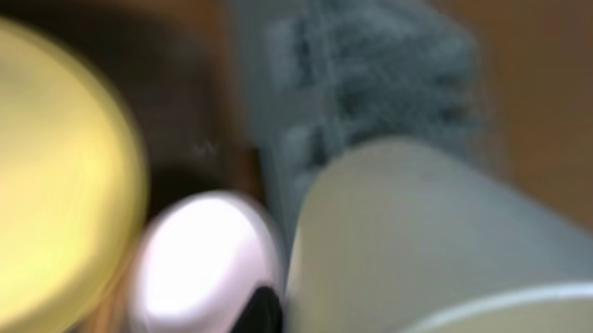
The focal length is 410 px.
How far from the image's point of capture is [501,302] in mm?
60

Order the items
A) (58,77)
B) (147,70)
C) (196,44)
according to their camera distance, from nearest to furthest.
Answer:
1. (58,77)
2. (147,70)
3. (196,44)

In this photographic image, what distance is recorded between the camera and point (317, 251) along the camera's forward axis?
0.305 ft

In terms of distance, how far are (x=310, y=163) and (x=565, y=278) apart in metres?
0.28

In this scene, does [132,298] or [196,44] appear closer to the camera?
[132,298]

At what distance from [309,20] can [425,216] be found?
0.948 feet

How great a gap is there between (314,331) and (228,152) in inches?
11.81

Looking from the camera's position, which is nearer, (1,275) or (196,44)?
(1,275)

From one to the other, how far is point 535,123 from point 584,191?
0.483ft

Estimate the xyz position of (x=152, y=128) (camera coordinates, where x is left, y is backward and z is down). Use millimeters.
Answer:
(110, -306, -29)

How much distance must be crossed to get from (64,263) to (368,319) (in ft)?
0.78

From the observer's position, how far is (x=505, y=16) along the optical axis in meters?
0.80

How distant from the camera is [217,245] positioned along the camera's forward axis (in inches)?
12.35

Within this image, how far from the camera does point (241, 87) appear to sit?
0.38 m

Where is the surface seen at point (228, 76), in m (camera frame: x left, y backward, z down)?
(0.063, -0.372, -0.083)

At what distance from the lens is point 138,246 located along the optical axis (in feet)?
0.87

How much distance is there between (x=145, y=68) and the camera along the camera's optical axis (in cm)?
30.8

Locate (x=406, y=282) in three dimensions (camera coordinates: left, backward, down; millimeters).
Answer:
(-18, -69, 19)

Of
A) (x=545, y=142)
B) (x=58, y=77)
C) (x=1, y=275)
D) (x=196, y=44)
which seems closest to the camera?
(x=1, y=275)

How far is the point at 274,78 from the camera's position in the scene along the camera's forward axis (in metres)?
0.36

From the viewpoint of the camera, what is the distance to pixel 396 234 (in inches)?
3.18

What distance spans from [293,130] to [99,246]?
6.98 inches
